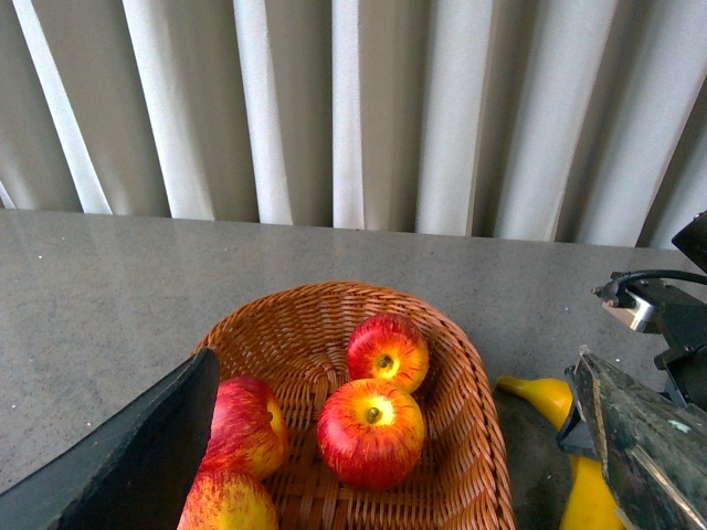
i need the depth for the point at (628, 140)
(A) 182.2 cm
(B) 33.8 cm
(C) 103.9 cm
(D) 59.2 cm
(D)
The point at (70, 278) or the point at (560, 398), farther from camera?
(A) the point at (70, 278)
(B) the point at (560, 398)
(A)
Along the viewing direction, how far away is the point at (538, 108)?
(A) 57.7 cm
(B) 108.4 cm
(A)
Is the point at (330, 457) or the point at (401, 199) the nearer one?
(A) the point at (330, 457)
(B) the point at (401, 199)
(A)
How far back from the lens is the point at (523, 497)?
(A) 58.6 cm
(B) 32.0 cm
(B)
